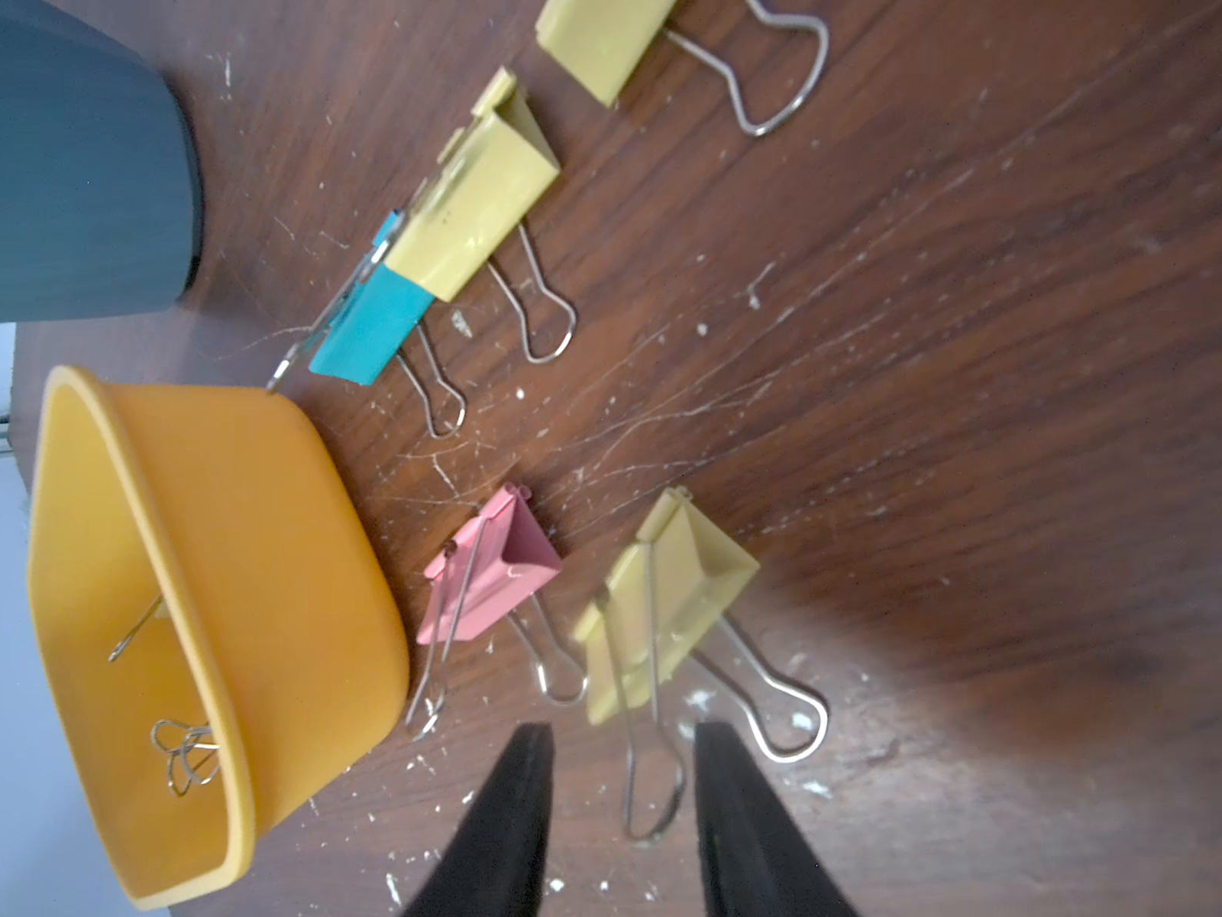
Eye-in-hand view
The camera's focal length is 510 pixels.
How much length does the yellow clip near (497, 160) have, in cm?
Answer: The longest side of the yellow clip near (497, 160) is approximately 5.2 cm.
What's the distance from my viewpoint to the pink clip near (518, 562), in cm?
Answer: The estimated depth of the pink clip near (518, 562) from the camera is 14.2 cm.
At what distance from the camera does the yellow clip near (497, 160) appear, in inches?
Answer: Looking through the camera, the yellow clip near (497, 160) is about 4.9 in away.
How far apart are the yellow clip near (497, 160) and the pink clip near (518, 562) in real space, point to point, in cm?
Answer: Taking depth into account, the yellow clip near (497, 160) and the pink clip near (518, 562) are 9.5 cm apart.
